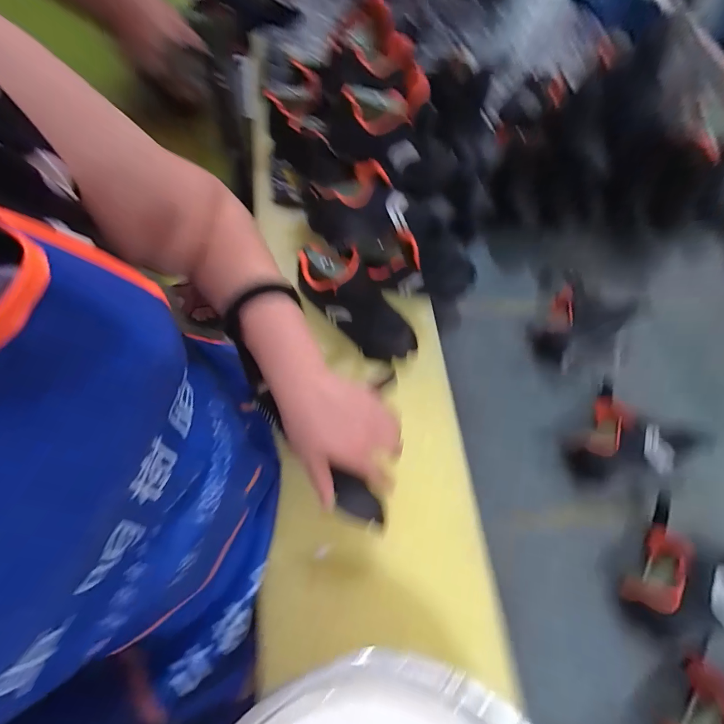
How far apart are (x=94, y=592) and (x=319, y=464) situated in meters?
0.180

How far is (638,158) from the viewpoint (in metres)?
0.557

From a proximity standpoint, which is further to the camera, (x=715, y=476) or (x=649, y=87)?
(x=715, y=476)

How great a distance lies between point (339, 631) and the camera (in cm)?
37.3

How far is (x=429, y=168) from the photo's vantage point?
0.480 metres

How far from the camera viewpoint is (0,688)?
0.172 metres

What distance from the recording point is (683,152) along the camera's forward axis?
55.2cm

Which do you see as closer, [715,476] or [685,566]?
[685,566]

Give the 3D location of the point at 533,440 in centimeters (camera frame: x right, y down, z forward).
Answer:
(27.4, 12.5, 56.1)

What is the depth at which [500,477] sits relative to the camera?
1.949 feet

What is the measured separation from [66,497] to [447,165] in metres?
0.533

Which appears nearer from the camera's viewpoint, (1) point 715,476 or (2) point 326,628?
(2) point 326,628

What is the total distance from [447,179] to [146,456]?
0.488 m

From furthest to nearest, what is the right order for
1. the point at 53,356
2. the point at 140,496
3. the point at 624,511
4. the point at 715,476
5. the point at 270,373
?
the point at 715,476
the point at 624,511
the point at 270,373
the point at 140,496
the point at 53,356

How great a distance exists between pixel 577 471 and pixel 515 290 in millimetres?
324

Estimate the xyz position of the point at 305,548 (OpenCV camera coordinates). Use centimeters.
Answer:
(-6.4, 21.3, 40.3)

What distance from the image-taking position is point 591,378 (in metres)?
0.543

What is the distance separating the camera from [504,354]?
22.19 inches

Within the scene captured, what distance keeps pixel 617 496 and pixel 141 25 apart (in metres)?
0.962

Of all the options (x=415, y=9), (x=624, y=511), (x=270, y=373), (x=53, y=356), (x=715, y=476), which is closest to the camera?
(x=53, y=356)

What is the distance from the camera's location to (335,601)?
0.384 meters

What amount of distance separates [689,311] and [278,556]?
3.886 ft

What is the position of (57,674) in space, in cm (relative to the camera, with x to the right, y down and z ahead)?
(-18.0, 18.4, 20.7)
